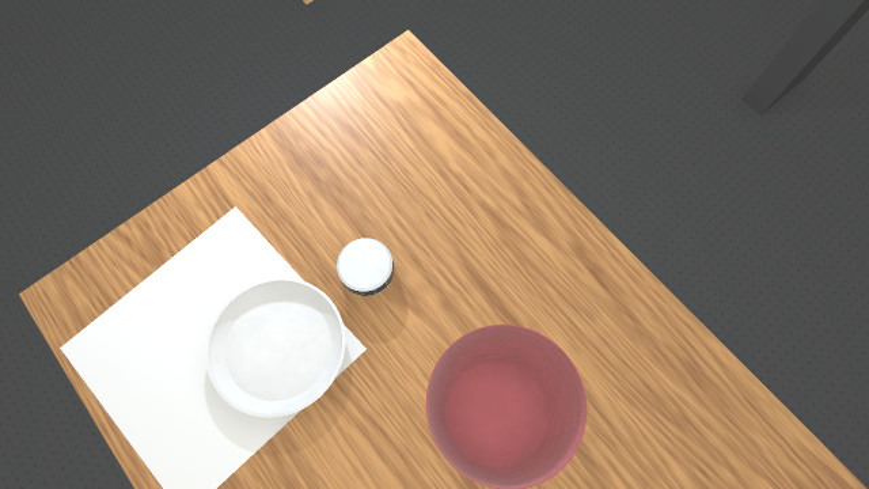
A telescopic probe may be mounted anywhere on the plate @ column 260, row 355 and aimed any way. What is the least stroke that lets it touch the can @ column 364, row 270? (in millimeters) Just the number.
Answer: 30
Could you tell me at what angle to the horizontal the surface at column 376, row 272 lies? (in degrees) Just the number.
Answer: 1
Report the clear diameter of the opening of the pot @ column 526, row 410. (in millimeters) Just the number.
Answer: 189
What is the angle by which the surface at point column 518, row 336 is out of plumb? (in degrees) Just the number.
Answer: 5
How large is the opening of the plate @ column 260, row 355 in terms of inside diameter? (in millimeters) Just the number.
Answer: 197
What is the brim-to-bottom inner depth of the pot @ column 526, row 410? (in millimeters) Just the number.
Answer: 146
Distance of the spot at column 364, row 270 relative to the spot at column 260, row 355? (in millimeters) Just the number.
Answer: 199
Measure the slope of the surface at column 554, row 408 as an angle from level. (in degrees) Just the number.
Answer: 75
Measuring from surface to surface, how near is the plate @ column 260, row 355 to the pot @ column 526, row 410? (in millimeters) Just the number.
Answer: 152
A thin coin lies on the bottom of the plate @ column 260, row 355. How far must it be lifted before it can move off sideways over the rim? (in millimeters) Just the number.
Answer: 15
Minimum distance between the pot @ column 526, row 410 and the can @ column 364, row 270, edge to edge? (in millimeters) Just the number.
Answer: 164
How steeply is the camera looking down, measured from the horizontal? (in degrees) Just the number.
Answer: 70
